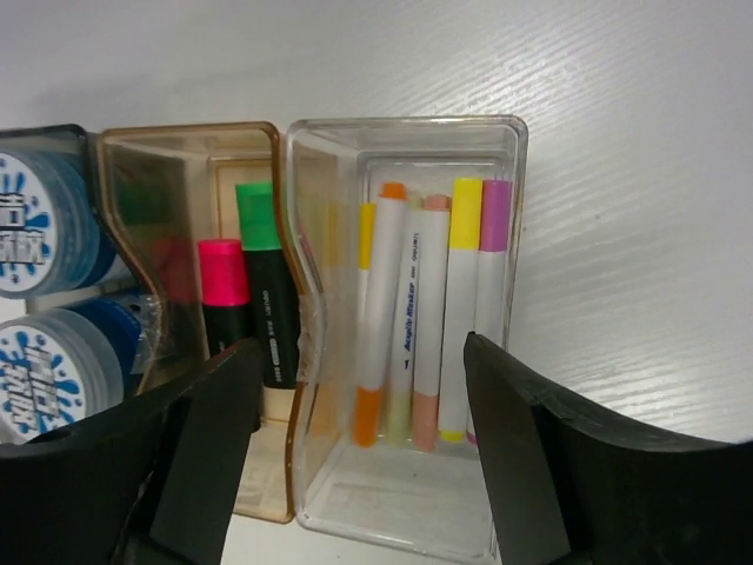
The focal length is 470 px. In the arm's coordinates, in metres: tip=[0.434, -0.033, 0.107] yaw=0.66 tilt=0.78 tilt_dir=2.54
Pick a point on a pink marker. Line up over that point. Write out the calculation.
Pink marker: at (498, 191)
Spot straight below the gripper: (413, 305)
Gap right in the picture ≈ 0.037 m
Gap up in the picture ≈ 0.051 m
Picture right, in the arm's axes = (cos(yaw), sin(yaw)) = (cos(0.66), sin(0.66)) = (0.790, 0.613)
Picture up, in the arm's axes = (-sin(yaw), cos(yaw)) = (-0.613, 0.790)
Move = gap right × picture right + gap up × picture up = 0.037 × (0.790, 0.613) + 0.051 × (-0.613, 0.790) = (-0.002, 0.063) m
New position = tip + move = (0.434, -0.033) + (-0.002, 0.063) = (0.432, 0.030) m
Distance to move = √((-0.002)² + 0.063²) = 0.063 m
Already lined up (within 0.02 m)? 0.063 ≥ 0.02, so no
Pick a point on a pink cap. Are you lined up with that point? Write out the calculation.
Pink cap: at (220, 256)
Spot straight below the gripper: (413, 305)
Gap right in the picture ≈ -0.095 m
Gap up in the picture ≈ 0.023 m
Picture right, in the arm's axes = (cos(yaw), sin(yaw)) = (cos(0.66), sin(0.66)) = (0.790, 0.613)
Picture up, in the arm's axes = (-sin(yaw), cos(yaw)) = (-0.613, 0.790)
Move = gap right × picture right + gap up × picture up = -0.095 × (0.790, 0.613) + 0.023 × (-0.613, 0.790) = (-0.089, -0.040) m
New position = tip + move = (0.434, -0.033) + (-0.089, -0.040) = (0.345, -0.073) m
Distance to move = √((-0.089)² + (-0.040)²) = 0.098 m
Lined up (within 0.02 m)? 0.098 ≥ 0.02, so no
